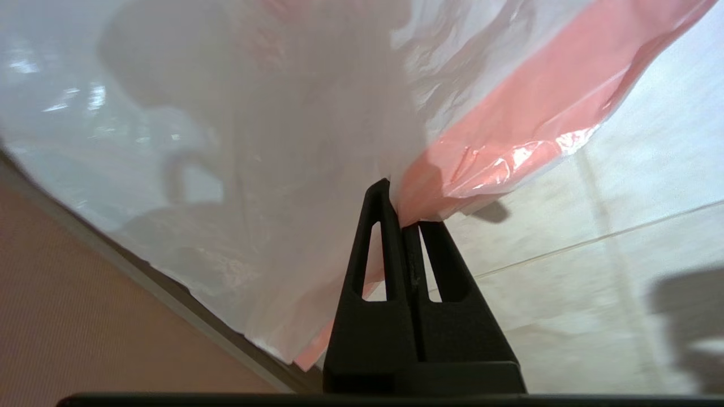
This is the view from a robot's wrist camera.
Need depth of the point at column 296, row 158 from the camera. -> 23.6 centimeters
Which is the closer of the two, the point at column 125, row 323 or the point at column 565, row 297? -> the point at column 125, row 323
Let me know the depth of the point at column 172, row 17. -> 21.0 centimeters
